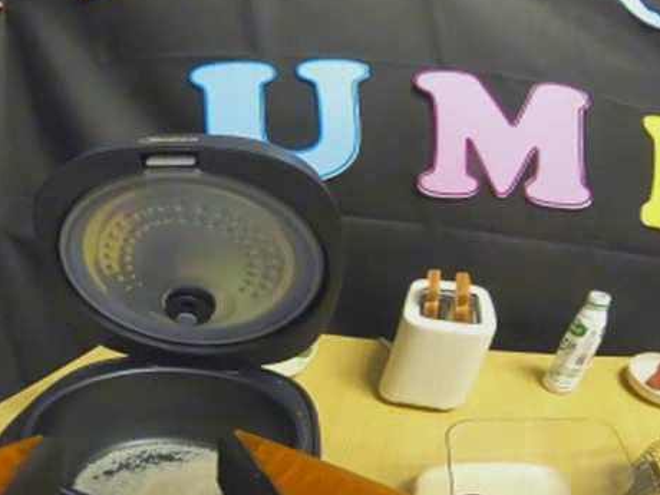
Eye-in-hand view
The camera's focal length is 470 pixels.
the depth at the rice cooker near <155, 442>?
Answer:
It's 38.3 centimetres away.
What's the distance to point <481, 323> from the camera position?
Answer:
Somewhere near 61.2 centimetres.
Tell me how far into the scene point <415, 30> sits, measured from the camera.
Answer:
Point <415, 30> sits about 80.9 centimetres away.
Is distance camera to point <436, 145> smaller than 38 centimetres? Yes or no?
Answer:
no
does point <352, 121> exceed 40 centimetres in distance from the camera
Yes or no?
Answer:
yes
